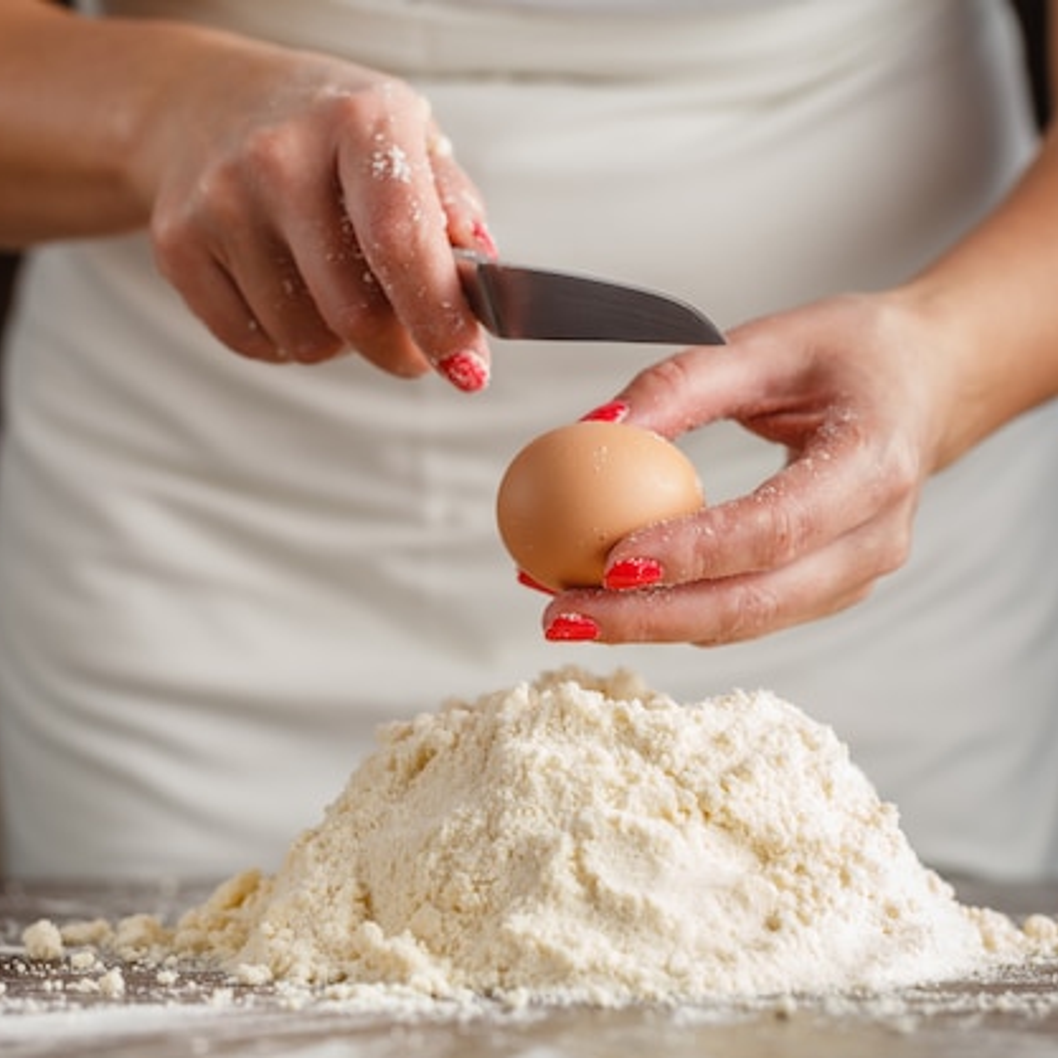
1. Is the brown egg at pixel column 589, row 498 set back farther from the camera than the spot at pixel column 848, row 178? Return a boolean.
False
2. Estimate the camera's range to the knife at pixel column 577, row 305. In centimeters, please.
95.0 cm.
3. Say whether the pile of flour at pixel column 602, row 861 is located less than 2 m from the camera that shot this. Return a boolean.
True
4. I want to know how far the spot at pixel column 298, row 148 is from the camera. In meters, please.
0.955 m.
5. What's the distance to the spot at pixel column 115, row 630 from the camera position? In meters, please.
1.222 m.
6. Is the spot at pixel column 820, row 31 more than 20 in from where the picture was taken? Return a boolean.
True
